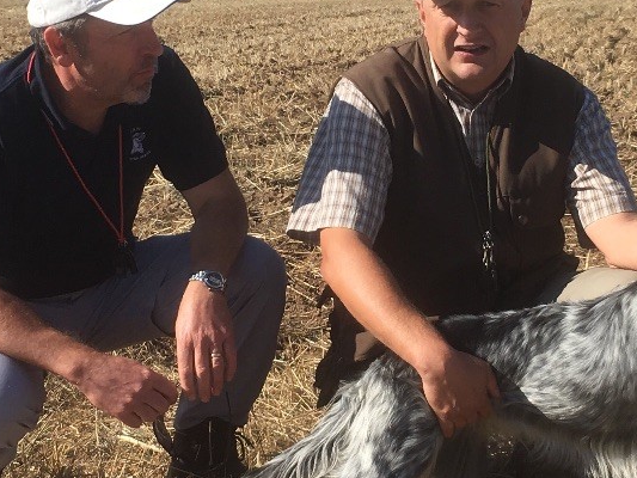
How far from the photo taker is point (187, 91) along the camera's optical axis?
4.01 meters

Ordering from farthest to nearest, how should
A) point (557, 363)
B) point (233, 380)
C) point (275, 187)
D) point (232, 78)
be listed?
point (232, 78) > point (275, 187) > point (233, 380) > point (557, 363)

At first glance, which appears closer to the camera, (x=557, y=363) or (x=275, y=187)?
(x=557, y=363)

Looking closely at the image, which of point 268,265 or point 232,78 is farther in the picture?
point 232,78

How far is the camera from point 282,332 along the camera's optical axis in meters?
5.61

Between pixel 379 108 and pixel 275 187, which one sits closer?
pixel 379 108

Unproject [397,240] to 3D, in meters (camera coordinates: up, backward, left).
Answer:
(-0.01, -3.85, -0.29)

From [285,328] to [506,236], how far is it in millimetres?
2050

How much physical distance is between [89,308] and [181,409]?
1.70 feet

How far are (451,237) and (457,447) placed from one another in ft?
2.43

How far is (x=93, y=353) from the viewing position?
3371mm

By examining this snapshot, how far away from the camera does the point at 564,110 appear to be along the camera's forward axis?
384 centimetres

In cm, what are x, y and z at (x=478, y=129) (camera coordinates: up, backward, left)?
(39, -380, -58)

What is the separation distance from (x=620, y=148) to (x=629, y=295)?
22.2 feet

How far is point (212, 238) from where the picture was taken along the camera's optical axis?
3.93m

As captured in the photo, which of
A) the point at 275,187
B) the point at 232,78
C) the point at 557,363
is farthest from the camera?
the point at 232,78

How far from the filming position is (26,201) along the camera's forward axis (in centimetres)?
373

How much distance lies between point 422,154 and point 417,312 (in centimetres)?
64

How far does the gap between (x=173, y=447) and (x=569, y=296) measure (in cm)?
158

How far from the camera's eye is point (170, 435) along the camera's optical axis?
14.0 ft

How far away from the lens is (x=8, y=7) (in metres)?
35.1

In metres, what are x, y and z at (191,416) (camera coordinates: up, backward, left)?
(-0.65, -3.95, 0.47)

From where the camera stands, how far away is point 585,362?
3.28 metres
